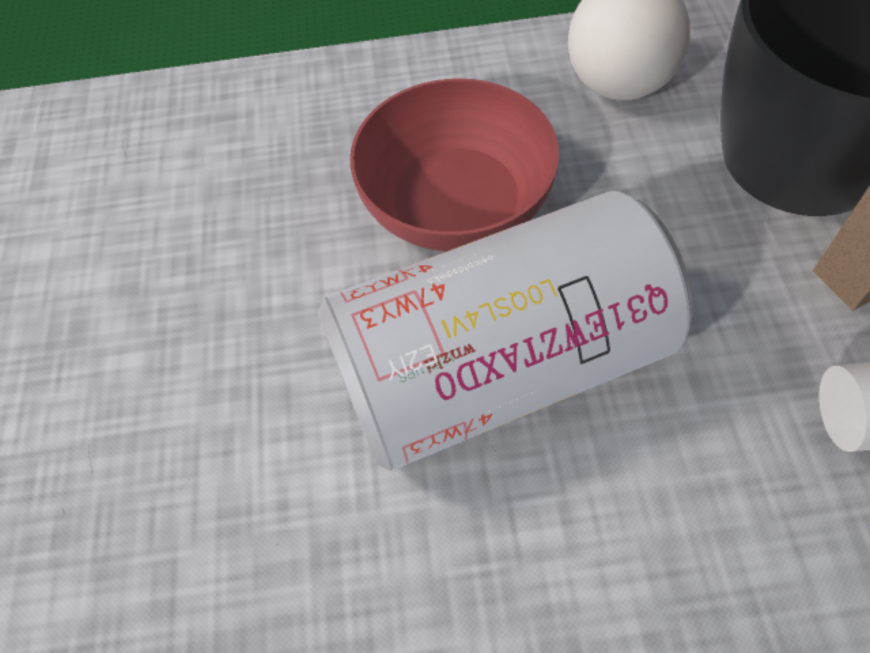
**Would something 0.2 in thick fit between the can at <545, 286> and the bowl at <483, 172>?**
Yes

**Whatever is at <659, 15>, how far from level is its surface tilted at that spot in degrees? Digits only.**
36

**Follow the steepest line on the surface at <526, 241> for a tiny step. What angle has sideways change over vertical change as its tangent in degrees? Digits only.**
69

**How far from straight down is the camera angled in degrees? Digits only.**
30

